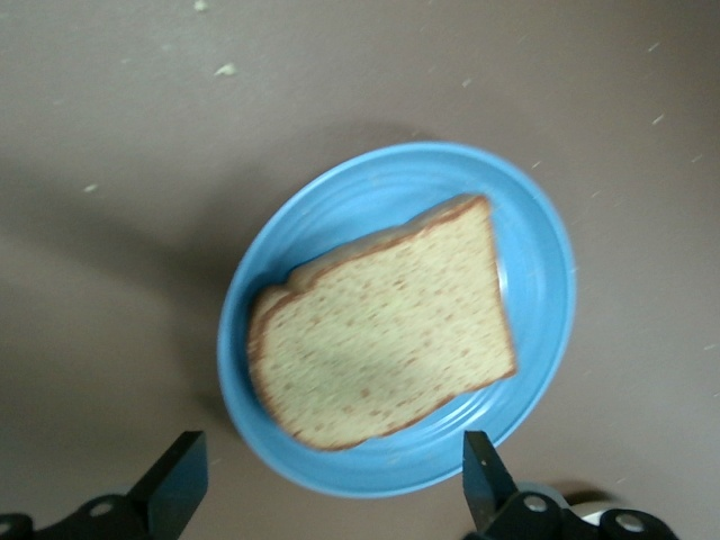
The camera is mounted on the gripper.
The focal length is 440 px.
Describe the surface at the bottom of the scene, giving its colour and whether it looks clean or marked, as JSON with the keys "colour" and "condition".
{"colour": "greyish brown", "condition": "marked with small pale flecks"}
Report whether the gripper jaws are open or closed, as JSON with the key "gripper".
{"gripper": "open"}
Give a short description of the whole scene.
A slice of bread with a brown crust lies on a round blue plate, seen from above. The plate rests on a greyish-brown surface dotted with pale flecks, and shadows fall to its left. Two black gripper jaws reach in from the bottom edge.
how far in front of the tool tip is the bread seen at (383,326), along the approach
Tell me briefly.
2.4in.
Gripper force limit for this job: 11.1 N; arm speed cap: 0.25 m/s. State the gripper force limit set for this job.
The gripper force limit for this job is 11.1 N.
